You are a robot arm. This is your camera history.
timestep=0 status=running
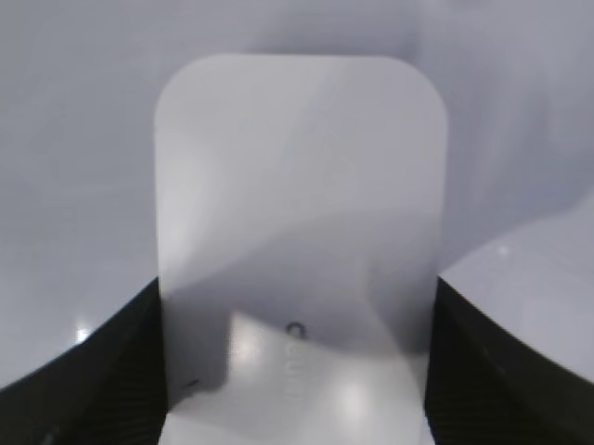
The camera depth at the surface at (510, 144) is 14 centimetres.
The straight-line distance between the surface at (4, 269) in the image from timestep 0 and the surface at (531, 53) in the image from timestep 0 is 16 centimetres.
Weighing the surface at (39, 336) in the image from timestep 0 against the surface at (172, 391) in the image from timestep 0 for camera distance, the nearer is the surface at (172, 391) in the image from timestep 0.
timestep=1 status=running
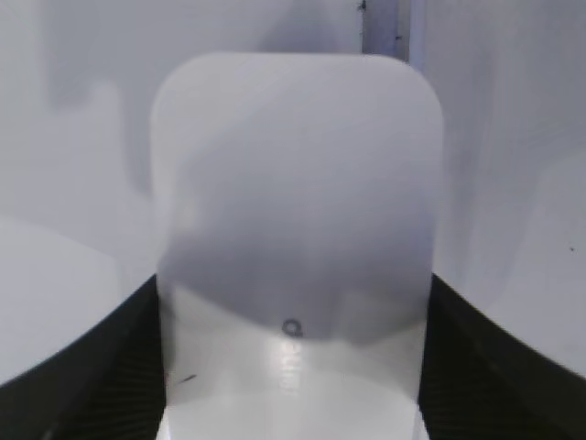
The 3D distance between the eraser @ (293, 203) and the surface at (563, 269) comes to 13 centimetres.
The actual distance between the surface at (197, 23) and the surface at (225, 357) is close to 10 centimetres.
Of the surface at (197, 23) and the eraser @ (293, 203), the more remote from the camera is the surface at (197, 23).
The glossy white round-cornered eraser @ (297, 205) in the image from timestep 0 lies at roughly 10 centimetres from the camera.
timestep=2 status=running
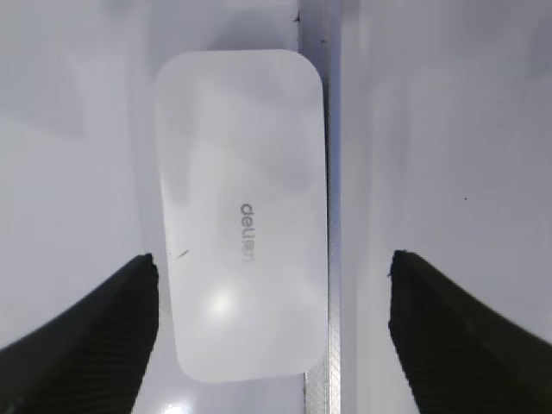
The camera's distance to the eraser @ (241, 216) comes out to 16 centimetres.
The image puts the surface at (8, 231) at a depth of 19 centimetres.
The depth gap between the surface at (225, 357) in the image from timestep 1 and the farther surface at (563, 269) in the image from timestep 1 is 6 centimetres.
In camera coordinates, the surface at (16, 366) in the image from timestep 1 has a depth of 15 centimetres.
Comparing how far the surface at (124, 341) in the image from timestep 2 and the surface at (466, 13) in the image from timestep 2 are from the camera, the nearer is the surface at (124, 341) in the image from timestep 2.
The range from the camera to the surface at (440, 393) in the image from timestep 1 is 10 centimetres.
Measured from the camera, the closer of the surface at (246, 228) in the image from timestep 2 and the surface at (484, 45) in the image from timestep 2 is the surface at (246, 228) in the image from timestep 2.
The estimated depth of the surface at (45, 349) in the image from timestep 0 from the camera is 14 centimetres.
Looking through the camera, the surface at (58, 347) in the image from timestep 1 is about 15 centimetres away.
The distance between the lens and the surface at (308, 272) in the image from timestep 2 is 16 centimetres.
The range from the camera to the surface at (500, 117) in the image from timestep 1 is 16 centimetres.
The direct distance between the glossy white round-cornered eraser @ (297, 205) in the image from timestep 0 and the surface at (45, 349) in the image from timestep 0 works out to 10 centimetres.
